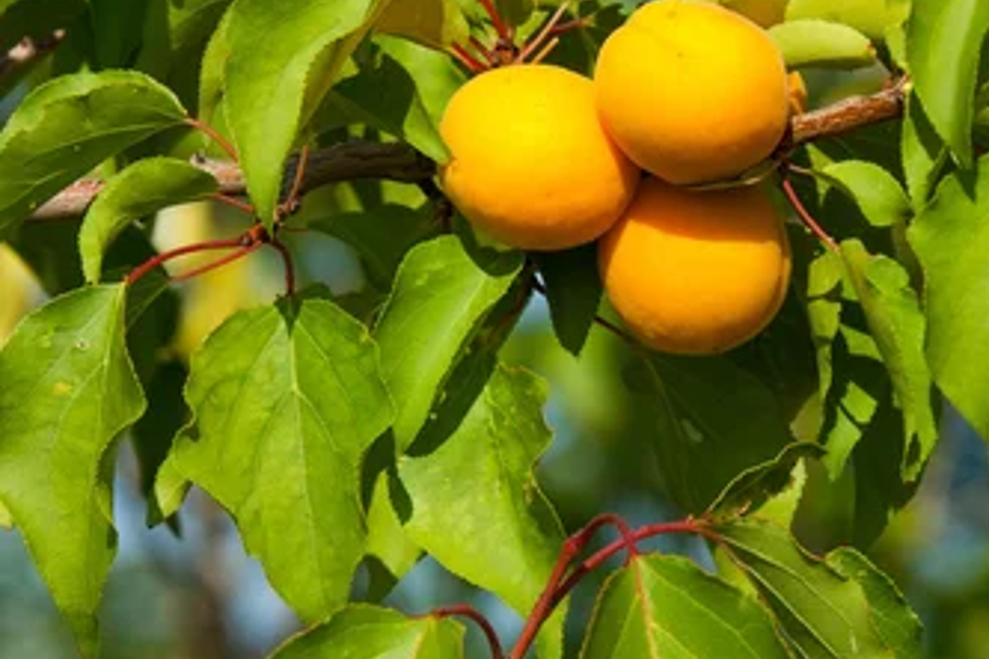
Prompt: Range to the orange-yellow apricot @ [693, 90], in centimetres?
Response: 74.3 centimetres or so.

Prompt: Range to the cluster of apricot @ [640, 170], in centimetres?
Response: 77.6 centimetres or so.

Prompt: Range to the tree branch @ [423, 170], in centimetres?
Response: 80.6 centimetres or so.

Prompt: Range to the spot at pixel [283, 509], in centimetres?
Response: 73.9 centimetres or so.

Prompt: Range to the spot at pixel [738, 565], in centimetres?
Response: 73.9 centimetres or so.

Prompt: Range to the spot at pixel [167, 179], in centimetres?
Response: 75.7 centimetres or so.

